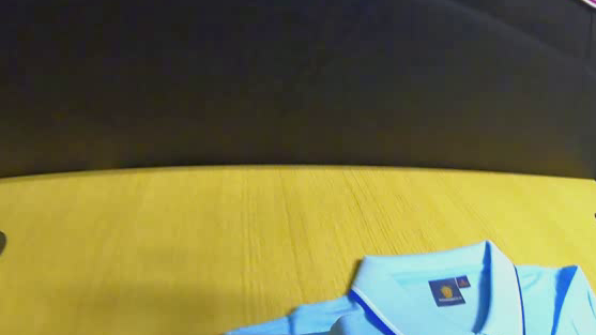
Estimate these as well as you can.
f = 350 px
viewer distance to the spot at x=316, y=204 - 35.5 centimetres.
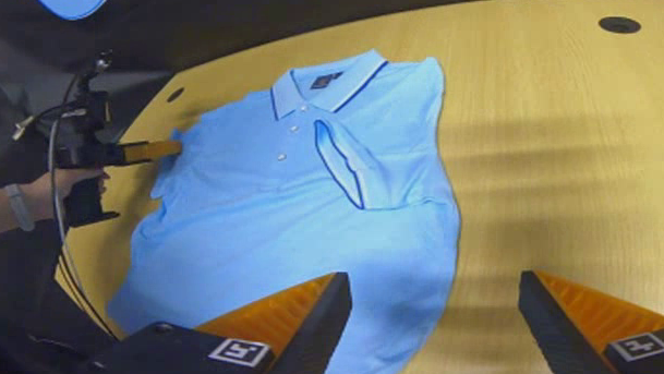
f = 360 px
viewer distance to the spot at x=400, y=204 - 29.7 centimetres.
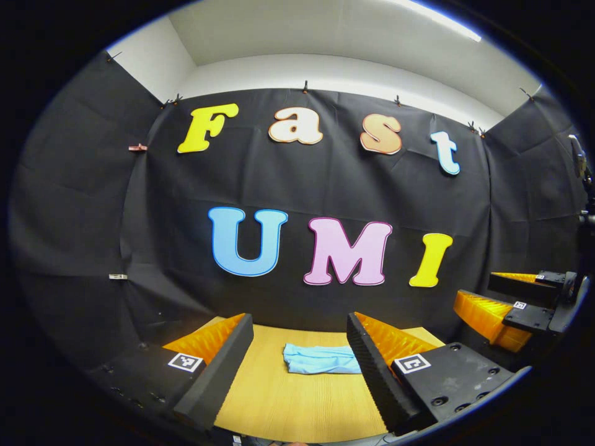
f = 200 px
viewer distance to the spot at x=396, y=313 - 78.0 centimetres.
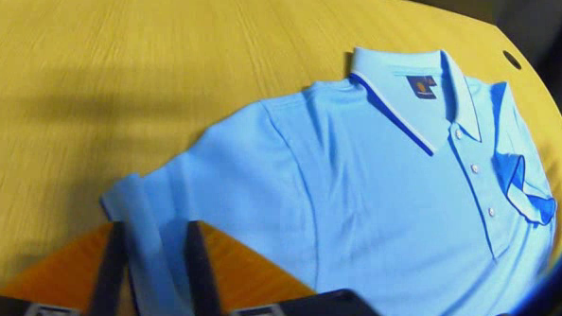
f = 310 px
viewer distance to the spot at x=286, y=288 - 10.0 centimetres.
